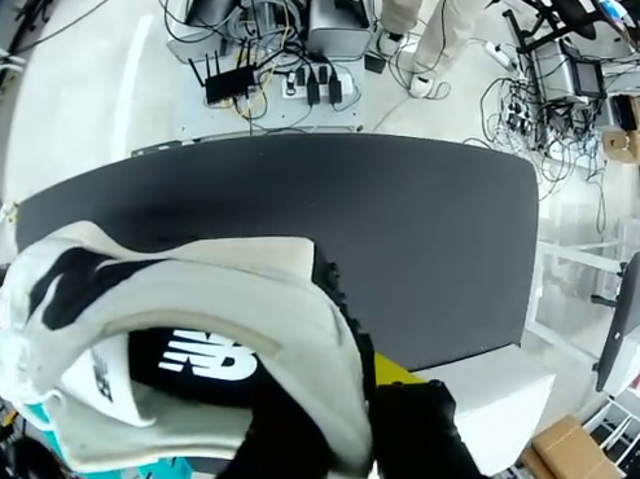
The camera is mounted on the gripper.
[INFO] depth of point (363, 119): 102.9 cm
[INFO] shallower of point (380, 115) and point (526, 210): point (526, 210)
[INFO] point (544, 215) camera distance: 124.2 cm
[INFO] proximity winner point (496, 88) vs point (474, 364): point (474, 364)
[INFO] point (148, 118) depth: 101.7 cm
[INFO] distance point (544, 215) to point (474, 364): 140.9 cm
